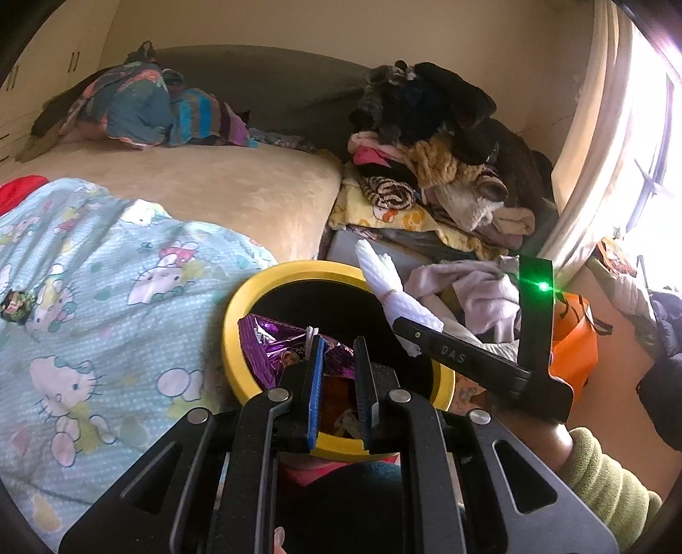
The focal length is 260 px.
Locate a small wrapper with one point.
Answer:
[15,304]

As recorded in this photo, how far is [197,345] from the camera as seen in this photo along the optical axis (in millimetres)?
224

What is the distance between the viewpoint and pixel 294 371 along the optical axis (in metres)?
0.088

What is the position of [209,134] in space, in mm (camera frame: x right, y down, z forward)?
(-530, -593, 849)

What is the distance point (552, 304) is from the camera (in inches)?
5.05

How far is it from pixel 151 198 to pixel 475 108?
961 mm

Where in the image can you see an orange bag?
(576,337)

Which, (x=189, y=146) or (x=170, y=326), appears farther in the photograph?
(x=189, y=146)

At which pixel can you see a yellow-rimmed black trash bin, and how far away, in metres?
(232, 341), 0.222 metres

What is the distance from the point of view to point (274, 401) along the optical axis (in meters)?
0.071

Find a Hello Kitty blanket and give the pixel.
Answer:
[85, 298]

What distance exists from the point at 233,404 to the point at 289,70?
5.405 feet

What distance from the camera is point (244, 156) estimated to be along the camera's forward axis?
0.853 m

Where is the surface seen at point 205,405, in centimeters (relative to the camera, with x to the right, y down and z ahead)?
(-12.3, 11.5, 19.8)

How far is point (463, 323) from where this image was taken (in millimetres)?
681

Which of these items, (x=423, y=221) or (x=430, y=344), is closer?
(x=430, y=344)

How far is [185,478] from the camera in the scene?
0.131ft

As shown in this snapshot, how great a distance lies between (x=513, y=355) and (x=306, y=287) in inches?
22.68

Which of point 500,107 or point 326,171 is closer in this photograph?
point 326,171

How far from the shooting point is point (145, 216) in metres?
0.332

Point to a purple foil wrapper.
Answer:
(273,345)

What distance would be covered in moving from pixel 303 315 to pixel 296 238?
240 mm
